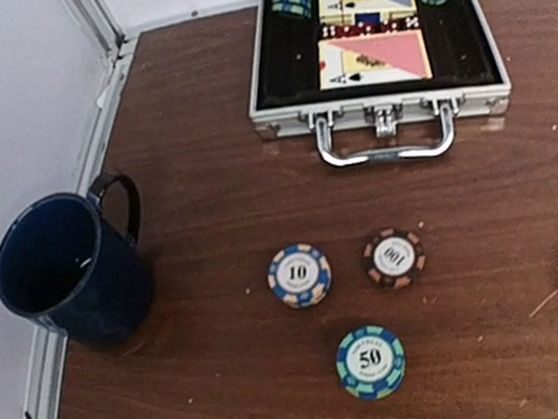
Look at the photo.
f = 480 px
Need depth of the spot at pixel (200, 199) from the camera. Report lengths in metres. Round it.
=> 0.39 metres
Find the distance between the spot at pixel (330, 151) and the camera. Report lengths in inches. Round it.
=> 14 inches
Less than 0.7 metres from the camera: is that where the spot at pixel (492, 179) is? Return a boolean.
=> true
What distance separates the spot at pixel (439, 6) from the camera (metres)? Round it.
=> 0.43 metres
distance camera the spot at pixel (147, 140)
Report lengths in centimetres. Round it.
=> 44 centimetres
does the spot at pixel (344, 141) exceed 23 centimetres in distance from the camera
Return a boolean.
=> true
